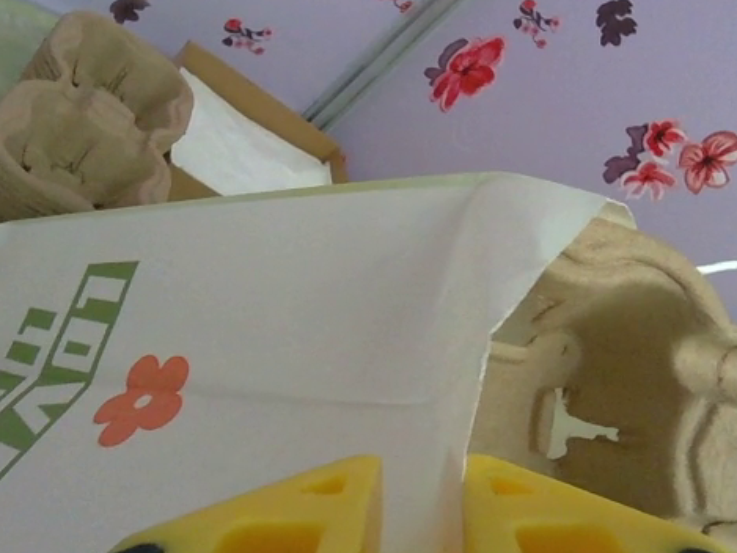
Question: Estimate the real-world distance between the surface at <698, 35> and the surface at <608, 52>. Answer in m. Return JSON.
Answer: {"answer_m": 0.095}

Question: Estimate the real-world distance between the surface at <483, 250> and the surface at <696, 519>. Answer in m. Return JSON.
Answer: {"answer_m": 0.088}

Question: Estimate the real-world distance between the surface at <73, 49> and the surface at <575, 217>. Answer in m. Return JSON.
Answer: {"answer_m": 0.431}

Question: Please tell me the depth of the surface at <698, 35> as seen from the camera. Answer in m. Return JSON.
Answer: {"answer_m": 0.629}

